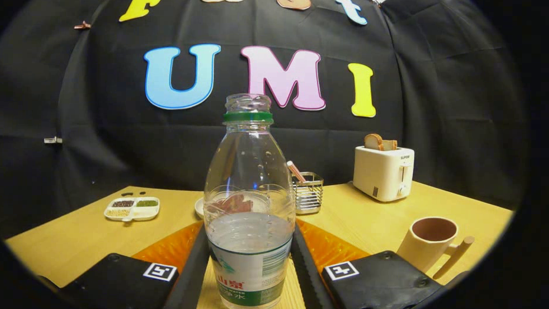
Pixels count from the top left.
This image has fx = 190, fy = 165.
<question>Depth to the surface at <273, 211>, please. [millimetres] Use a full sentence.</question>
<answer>The estimated depth of the surface at <273, 211> from the camera is 106 millimetres.</answer>
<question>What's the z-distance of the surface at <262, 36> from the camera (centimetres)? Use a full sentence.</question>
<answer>The depth of the surface at <262, 36> is 66.4 centimetres.</answer>
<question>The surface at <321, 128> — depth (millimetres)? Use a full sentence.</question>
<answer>From the lens, the surface at <321, 128> is about 755 millimetres away.</answer>
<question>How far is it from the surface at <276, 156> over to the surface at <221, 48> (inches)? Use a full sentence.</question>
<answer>In the real scene, the surface at <276, 156> and the surface at <221, 48> are separated by 28.6 inches, point to point.</answer>
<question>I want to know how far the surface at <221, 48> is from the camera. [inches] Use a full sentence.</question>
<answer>The range from the camera to the surface at <221, 48> is 24.7 inches.</answer>
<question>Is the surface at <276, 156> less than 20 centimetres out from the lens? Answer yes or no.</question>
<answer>Yes</answer>
